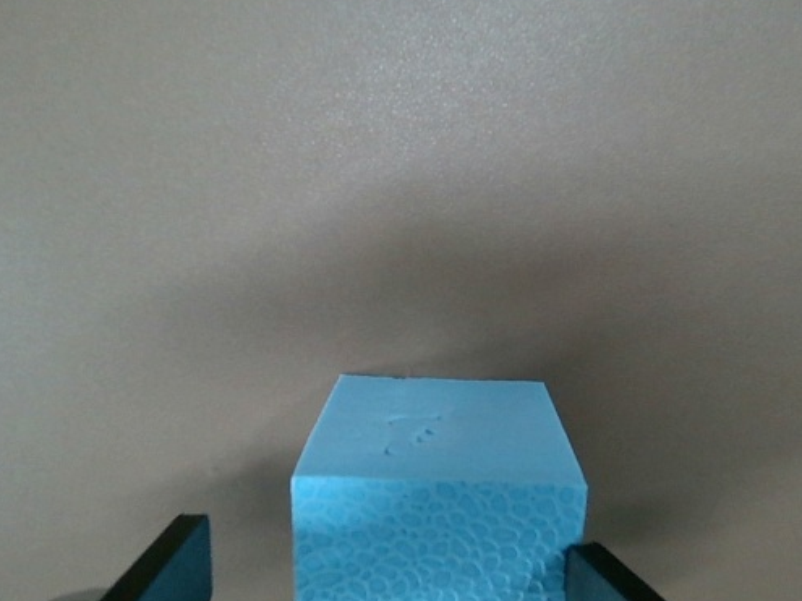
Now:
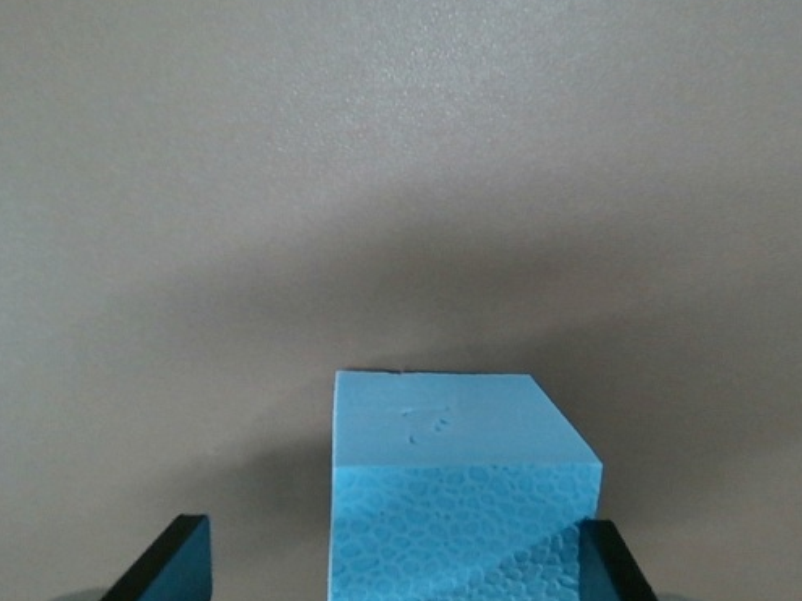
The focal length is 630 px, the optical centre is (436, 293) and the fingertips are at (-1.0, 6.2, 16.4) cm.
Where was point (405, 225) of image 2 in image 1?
[404, 226]
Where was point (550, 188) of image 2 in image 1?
[557, 180]
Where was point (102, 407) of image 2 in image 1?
[95, 427]
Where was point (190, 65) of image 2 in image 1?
[171, 66]
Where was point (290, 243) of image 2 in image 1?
[283, 249]
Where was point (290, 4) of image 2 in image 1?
out of view
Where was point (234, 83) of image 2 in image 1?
[218, 82]
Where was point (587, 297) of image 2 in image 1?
[602, 296]
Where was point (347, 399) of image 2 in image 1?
[338, 405]
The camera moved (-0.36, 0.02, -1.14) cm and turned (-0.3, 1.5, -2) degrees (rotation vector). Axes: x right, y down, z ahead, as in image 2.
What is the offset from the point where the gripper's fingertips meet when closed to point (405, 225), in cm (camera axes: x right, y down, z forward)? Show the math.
Same point in image 1: (404, 226)
Lens distortion: small
Without the rotation = (404, 226) rotated by (0.3, -1.5, 2) degrees = (390, 221)
Disparity in x = 390 − 405 = -15 px
Pixels from centre = 390 − 436 = -46 px
Depth = (focal length × move right − pixels from centre × move ahead) ÷ disparity = (630 × (-0.36) − (-46) × (-1.14)) ÷ (-15) = (-226.8 − 52.44) ÷ (-15) = -279.24 ÷ (-15) = 18.6 cm
Right of the camera = (x − centre x) × depth ÷ focal length = (405 − 436) × 18.6 ÷ 630 = -0.9 cm
Down from the camera = (y − centre y) × depth ÷ focal length = (225 − 293) × 18.6 ÷ 630 = -2.0 cm
Offset = (right, down, depth) − fingertips = (-0.9, -2.0, 18.6) − (-1.0, 6.2, 16.4) = (0.1, -8.2, 2.2) cm
Would the fingertips close on that exact spot? no
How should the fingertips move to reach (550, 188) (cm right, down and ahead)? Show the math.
Same point in image 1: (557, 180)
Lens distortion: small
Without the rotation = (557, 180) rotated by (0.3, -1.5, 2) degrees = (544, 181)
Disparity in y = 181 − 188 = -7 px, too small to triangulate
Depth by eye ≈ 17.9 cm
Right of the camera = (x − centre x) × depth ÷ focal length = (550 − 436) × 17.9 ÷ 630 = 3.2 cm
Down from the camera = (y − centre y) × depth ÷ focal length = (188 − 293) × 17.9 ÷ 630 = -3.0 cm
Offset = (right, down, depth) − fingertips = (3.2, -3.0, 17.9) − (-1.0, 6.2, 16.4) = (4.2, -9.2, 1.5) cm
Would the fingertips close on that exact spot? no
